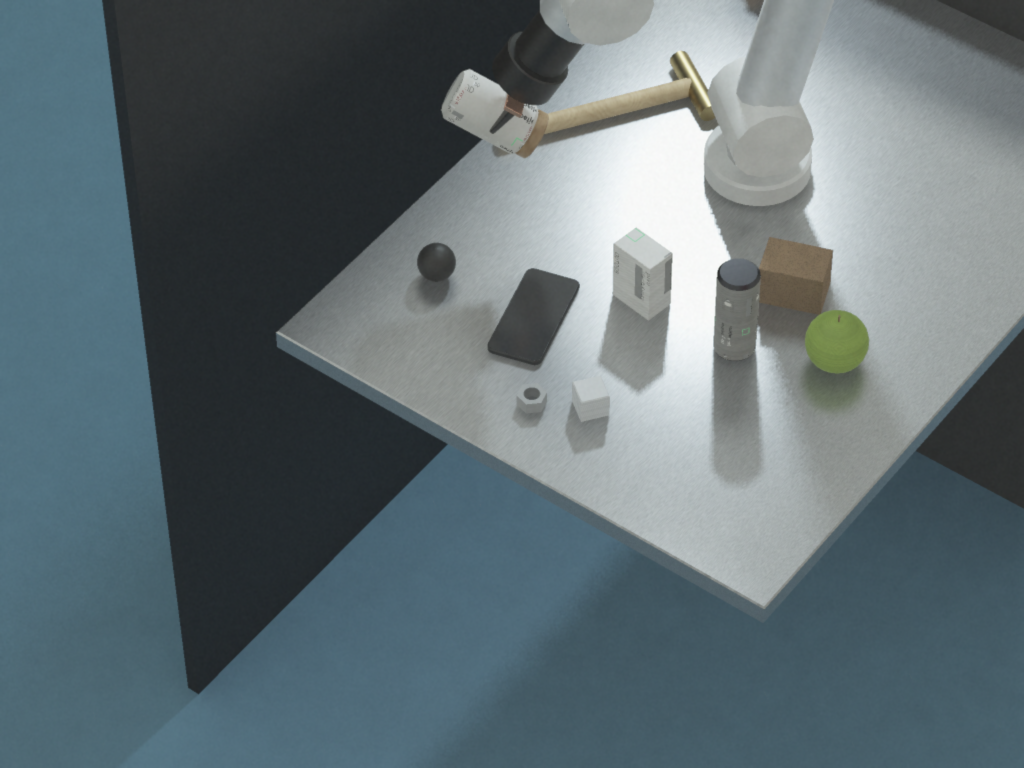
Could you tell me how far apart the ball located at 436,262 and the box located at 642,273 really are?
0.26 meters
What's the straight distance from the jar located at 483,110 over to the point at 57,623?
1.28 meters
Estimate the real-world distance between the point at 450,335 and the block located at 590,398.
0.22 meters
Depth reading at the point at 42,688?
5.18 meters
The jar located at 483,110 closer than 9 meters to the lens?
yep
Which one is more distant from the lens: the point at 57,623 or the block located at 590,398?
the point at 57,623
